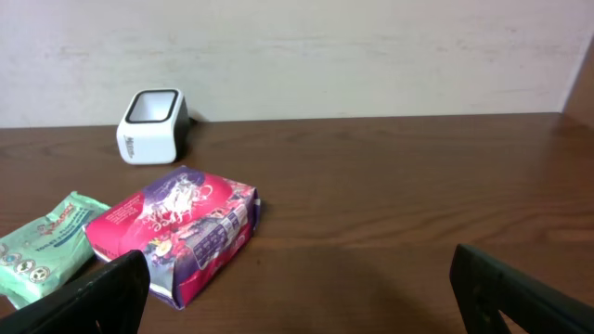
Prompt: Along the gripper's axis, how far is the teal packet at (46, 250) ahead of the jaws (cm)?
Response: around 14.4 cm

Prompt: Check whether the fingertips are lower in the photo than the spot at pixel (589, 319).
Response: no

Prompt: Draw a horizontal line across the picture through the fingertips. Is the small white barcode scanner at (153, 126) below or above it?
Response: above

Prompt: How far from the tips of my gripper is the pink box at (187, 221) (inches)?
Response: around 8.3 in

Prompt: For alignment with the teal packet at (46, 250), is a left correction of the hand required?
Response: yes

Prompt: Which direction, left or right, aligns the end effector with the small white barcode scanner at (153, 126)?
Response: left

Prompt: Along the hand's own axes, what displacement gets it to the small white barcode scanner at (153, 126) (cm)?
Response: 21.1 cm to the left / 6.0 cm down / 35.4 cm forward

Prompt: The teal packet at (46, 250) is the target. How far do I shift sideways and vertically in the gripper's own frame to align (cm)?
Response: 22.9 cm to the left / 11.3 cm down

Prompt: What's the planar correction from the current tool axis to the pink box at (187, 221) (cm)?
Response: 10.1 cm to the left / 9.2 cm down

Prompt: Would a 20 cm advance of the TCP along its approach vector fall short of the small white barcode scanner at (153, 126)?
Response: yes

